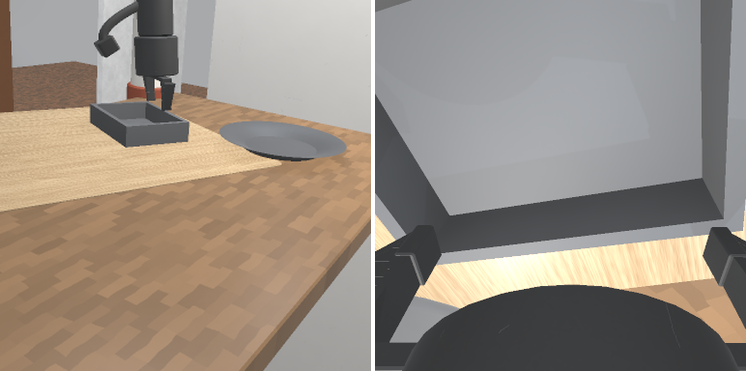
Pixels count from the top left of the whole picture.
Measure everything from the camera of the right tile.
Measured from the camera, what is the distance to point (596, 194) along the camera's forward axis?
13.6 centimetres

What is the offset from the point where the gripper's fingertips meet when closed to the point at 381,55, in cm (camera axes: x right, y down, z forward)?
(-7.2, -7.0, 0.8)

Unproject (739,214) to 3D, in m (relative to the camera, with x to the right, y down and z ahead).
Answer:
(0.064, 0.011, 0.100)

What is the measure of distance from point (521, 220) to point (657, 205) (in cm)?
6.1

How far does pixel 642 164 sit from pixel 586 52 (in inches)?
2.03

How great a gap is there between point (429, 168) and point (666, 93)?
111 mm

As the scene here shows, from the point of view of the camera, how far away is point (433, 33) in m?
0.107

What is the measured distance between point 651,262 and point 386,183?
0.136 meters

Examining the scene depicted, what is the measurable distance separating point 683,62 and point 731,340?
19.5 centimetres

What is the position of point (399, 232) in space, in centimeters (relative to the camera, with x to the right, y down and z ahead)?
(-6.8, 2.0, 12.7)

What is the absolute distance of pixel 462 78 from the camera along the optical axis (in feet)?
0.376

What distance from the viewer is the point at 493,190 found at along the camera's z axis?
0.471 feet

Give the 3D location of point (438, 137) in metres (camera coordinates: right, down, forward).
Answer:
(-0.054, -0.021, 0.131)

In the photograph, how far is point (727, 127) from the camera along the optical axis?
0.274 ft

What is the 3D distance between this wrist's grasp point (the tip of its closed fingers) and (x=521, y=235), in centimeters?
2.9

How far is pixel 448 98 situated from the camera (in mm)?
120

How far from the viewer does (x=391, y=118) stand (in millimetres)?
129

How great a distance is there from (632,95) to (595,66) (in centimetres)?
1.8

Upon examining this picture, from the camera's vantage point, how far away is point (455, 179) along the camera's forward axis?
0.143 meters

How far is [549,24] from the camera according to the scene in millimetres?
100
